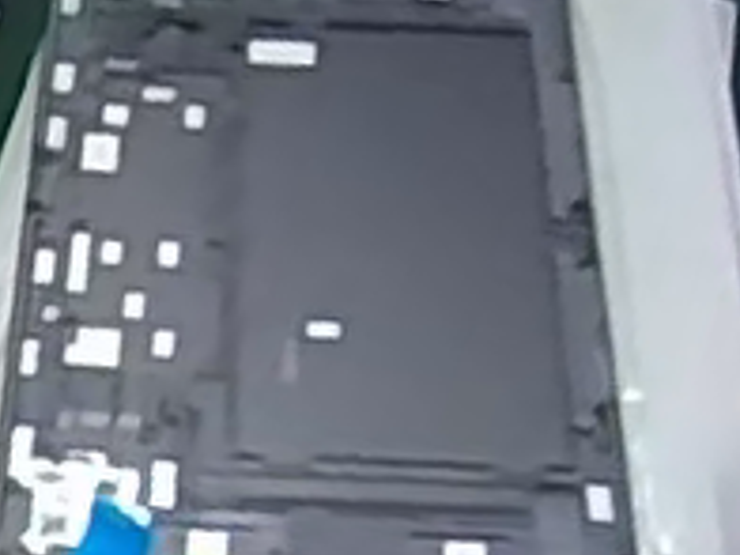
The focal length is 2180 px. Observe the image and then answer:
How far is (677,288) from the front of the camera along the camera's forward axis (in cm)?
71.0

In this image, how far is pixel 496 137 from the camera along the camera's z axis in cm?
67.4

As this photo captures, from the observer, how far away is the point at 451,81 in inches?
27.39

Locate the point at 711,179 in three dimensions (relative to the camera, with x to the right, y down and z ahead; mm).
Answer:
(109, -31, 716)

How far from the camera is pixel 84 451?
1.911ft

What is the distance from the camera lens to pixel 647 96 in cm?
71.9

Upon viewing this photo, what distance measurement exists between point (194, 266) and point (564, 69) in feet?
0.472

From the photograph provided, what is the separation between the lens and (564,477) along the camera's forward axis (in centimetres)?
58.8

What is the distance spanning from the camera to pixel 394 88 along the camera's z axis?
692mm

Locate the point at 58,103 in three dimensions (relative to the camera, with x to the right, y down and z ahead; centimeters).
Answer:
(-9.7, -5.4, 67.2)

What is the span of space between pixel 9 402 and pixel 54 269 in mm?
51

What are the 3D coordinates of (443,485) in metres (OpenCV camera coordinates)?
(0.019, 0.055, 0.582)

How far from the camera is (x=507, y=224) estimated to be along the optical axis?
0.652 m

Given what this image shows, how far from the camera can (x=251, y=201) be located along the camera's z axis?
25.55 inches
